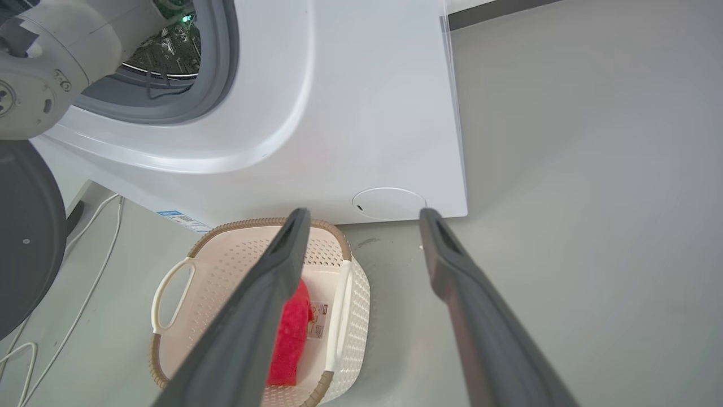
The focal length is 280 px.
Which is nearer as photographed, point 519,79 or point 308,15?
point 308,15

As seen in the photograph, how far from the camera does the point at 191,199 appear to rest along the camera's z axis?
497 mm

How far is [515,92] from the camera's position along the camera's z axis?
0.570 metres

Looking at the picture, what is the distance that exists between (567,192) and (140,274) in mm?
1005

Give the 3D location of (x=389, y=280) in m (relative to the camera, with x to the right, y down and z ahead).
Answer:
(0.052, 0.136, 0.471)

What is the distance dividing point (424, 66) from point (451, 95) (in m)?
0.039

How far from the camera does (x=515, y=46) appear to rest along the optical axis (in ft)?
2.094

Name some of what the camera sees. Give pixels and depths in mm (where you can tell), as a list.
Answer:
- washing machine [349,113]: 277 mm
- plain red garment [290,333]: 407 mm
- dark round door [25,237]
- cream basket [221,265]: 499 mm

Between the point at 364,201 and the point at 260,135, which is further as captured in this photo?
the point at 364,201

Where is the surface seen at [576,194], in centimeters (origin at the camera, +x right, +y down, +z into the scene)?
(34.5, -0.8, 42.7)

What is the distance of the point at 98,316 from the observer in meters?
0.723

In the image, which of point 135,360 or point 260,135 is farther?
point 135,360

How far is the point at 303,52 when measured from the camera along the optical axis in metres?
0.240

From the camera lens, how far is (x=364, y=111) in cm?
27.3

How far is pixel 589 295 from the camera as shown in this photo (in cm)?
35.6

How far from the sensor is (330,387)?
28.3 cm

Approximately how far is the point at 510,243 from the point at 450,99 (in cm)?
28.3

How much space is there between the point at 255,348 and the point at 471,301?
0.176 feet
